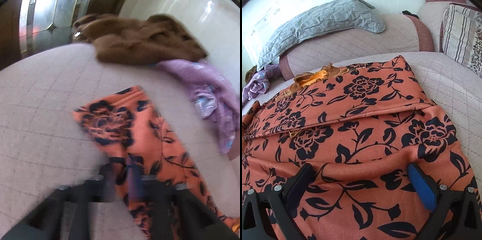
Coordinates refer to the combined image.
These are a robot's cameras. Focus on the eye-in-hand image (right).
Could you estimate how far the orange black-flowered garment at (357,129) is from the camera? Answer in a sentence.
In camera coordinates, the orange black-flowered garment at (357,129) has a depth of 0.145m.
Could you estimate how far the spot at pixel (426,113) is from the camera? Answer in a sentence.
In camera coordinates, the spot at pixel (426,113) has a depth of 0.136m.
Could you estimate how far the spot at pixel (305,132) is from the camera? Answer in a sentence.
In camera coordinates, the spot at pixel (305,132) has a depth of 0.158m.
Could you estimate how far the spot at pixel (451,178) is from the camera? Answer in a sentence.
In camera coordinates, the spot at pixel (451,178) has a depth of 0.079m.
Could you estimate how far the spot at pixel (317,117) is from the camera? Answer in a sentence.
In camera coordinates, the spot at pixel (317,117) has a depth of 0.168m.
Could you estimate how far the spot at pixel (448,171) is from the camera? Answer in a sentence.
In camera coordinates, the spot at pixel (448,171) has a depth of 0.086m.
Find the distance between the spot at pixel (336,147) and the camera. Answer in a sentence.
From the lens, the spot at pixel (336,147) is about 0.134m away.
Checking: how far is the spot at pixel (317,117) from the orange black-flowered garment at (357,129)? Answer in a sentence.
The distance from the spot at pixel (317,117) to the orange black-flowered garment at (357,129) is 0.069m.
